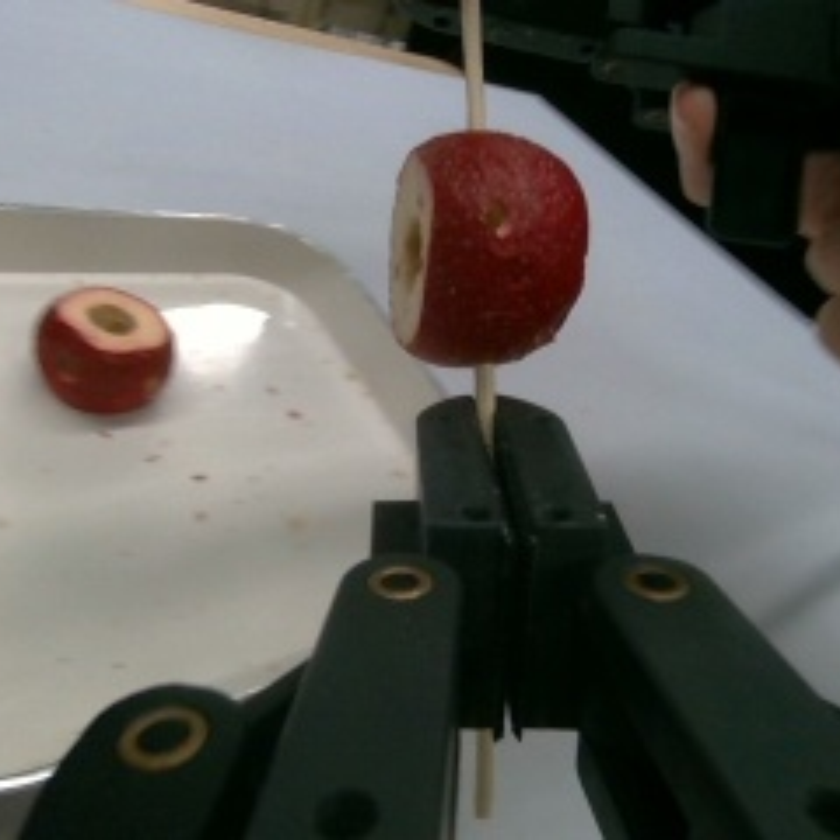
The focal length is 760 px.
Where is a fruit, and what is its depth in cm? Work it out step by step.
Position in the image: (103, 341)
Endpoints: (36, 350), (173, 350)
Apparent size = 173 - 36 = 137 px
Physical size ≈ 3.0 cm
Distance = focal length * physical size / apparent size = 760 * 3.0 / 137 = 16.6 cm
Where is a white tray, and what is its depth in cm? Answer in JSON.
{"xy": [33, 558], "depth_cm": 15.0}
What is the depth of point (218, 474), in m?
0.183
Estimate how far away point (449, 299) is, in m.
0.085
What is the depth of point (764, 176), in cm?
14.5
